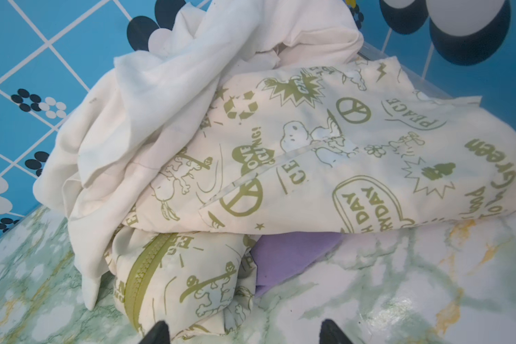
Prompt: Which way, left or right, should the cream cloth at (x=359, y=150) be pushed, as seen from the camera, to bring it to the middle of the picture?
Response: left

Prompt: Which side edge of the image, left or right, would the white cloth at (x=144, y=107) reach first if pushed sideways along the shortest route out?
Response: left

